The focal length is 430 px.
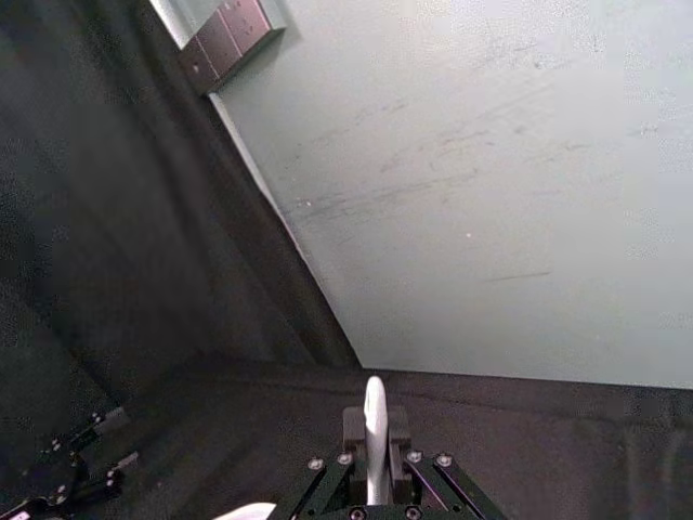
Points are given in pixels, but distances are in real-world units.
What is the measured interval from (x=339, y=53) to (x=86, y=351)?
0.736 meters

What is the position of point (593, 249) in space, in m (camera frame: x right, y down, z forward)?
(0.362, -0.016, 0.618)

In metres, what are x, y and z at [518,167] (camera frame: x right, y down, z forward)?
(0.251, -0.136, 0.621)

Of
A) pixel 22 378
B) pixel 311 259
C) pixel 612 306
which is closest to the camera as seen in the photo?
pixel 612 306

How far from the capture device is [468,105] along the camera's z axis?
0.616 metres

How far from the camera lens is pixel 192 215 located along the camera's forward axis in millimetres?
919

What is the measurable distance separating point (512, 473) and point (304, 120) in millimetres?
671

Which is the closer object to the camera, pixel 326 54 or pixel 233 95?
pixel 326 54

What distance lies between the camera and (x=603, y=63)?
19.80 inches

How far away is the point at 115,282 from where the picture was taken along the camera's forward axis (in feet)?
2.841

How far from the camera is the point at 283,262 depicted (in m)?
0.965

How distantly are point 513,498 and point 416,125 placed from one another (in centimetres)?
53.5

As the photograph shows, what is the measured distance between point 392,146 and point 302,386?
414mm

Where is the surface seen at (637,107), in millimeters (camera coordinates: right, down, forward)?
(349, -183, 506)

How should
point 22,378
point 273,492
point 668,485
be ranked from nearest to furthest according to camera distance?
point 668,485 → point 273,492 → point 22,378

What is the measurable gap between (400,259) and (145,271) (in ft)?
1.743

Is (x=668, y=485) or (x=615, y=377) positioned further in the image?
(x=615, y=377)

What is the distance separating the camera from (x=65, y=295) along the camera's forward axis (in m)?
0.816

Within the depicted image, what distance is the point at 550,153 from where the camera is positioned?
0.586 meters

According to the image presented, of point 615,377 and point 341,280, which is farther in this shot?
point 341,280

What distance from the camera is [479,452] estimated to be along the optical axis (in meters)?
0.356

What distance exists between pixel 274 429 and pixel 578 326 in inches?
20.02

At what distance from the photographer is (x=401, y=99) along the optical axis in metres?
0.669
